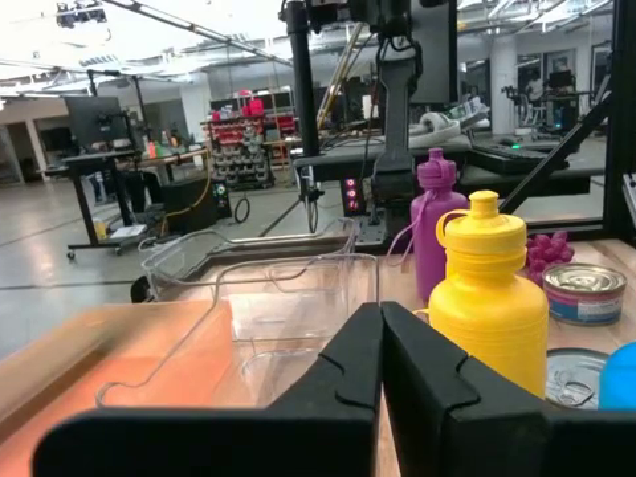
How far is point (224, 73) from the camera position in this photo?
18.750 feet

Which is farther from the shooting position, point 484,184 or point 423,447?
point 484,184

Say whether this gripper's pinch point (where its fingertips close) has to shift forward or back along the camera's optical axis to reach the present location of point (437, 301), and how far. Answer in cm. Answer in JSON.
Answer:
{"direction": "forward", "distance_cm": 15.3}

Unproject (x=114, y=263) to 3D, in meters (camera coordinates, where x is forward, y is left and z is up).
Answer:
(4.097, 1.891, -0.229)

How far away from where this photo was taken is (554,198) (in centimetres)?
90.6

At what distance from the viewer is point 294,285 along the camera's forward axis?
2.220 ft

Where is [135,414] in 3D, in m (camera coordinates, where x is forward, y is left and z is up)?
(0.036, 0.015, -0.014)

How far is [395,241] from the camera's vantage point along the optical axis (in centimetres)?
74.6

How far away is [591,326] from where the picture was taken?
17.45 inches

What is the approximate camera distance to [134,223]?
4.806 metres

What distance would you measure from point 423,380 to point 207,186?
16.763 ft

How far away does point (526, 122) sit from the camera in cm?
493.4

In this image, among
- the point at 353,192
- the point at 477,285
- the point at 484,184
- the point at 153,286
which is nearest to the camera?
the point at 477,285

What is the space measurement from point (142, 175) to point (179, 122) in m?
1.390

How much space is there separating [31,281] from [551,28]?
596.6 centimetres

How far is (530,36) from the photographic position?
4.862 meters

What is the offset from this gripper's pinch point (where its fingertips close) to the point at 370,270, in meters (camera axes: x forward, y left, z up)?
(0.589, -0.070, -0.033)

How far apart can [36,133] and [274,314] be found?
6.769 meters

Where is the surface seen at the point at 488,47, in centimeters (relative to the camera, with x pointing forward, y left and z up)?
(495.0, -201.1, 226.0)

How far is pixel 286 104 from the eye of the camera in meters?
5.812

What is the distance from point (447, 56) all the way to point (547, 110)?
15.011 ft

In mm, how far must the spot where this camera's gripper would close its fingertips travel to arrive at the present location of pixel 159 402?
291

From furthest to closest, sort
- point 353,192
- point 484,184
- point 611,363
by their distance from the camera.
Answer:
point 353,192
point 484,184
point 611,363

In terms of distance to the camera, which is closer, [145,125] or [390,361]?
[390,361]

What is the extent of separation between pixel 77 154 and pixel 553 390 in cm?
476.8

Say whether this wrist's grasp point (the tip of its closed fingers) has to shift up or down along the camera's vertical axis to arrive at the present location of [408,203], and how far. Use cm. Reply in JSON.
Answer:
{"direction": "up", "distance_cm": 8.2}

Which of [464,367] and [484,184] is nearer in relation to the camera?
[464,367]
